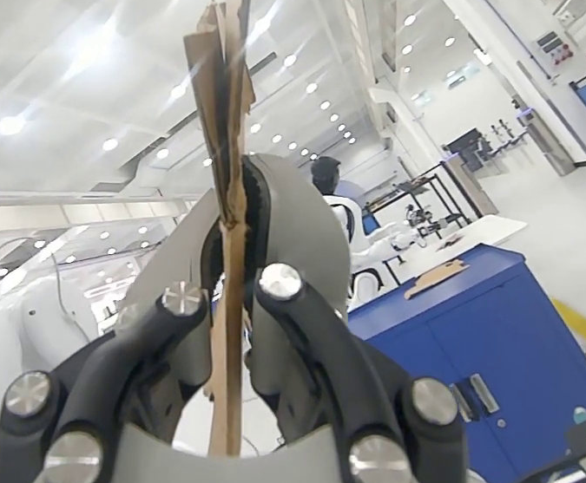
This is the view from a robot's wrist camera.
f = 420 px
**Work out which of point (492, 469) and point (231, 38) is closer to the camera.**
Point (231, 38)

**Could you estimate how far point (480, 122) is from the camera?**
Roughly 5982 mm

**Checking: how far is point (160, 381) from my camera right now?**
Roughly 81 mm

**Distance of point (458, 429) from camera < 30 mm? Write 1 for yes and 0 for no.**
0

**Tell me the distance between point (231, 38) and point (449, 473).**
Roughly 90 mm

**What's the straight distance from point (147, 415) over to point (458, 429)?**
Roughly 54 mm

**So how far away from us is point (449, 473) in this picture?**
Roughly 72 mm

